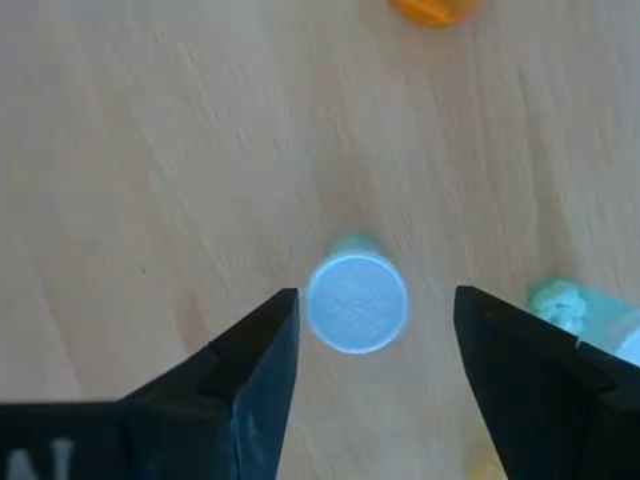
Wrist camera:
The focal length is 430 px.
**Question:** Please report the distance between the lens and the green bottle located at (358, 300). Measure in meters.
**Answer:** 0.111 meters

**Question:** Estimate the camera's range to pixel (272, 260). Measure in meters.
**Answer:** 0.169 meters

**Question:** What's the z-distance of pixel (372, 210) from the camera? Measure in meters.
**Answer:** 0.162 meters

**Question:** Between pixel (463, 27) and the green bottle located at (358, 300), how far is it? Measure in meters.
**Answer:** 0.108 meters

**Question:** How far does the camera sit from pixel (584, 116)? Measure in meters.
**Answer:** 0.149 meters

**Question:** How far are pixel (570, 68) and pixel (272, 260) from each other? Measure in meters.
**Answer:** 0.129 meters

**Question:** Estimate the distance from the camera to pixel (410, 147). Measure in meters.
**Answer:** 0.158 meters

**Question:** If I drew a straight line from pixel (198, 80) to pixel (372, 210), how long would it be? Measure in meters.
**Answer:** 0.082 meters

